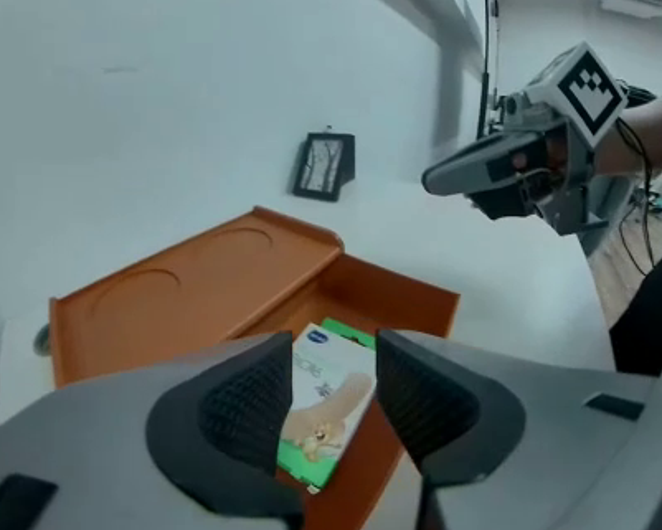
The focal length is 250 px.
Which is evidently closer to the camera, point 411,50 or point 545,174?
point 545,174

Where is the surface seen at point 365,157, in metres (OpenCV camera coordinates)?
(0.122, -0.369, 0.801)

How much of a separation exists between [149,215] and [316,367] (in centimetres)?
37.3

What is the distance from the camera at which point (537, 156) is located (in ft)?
0.451

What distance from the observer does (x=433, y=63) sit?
969 millimetres

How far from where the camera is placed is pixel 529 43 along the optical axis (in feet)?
4.178

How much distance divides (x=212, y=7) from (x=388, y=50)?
69.0cm

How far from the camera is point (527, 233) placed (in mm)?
395

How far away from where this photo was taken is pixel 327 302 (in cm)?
28.0

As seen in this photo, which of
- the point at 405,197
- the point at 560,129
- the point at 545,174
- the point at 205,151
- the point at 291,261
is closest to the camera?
the point at 560,129

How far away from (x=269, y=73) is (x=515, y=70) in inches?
91.84

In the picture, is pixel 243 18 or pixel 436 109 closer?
pixel 243 18

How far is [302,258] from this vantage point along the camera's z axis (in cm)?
24.2

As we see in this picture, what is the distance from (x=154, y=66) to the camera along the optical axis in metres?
0.258

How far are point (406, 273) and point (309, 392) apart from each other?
0.211 metres

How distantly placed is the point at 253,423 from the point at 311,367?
11.3cm

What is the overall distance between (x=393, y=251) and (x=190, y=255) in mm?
277

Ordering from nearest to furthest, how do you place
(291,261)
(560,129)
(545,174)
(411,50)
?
(560,129)
(545,174)
(291,261)
(411,50)

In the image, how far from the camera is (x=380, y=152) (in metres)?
0.861

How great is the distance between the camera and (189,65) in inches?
11.65

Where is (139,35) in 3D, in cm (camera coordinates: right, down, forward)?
(-29.3, -32.2, 21.5)

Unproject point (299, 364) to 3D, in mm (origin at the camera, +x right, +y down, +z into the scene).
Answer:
(-24, 79, 196)
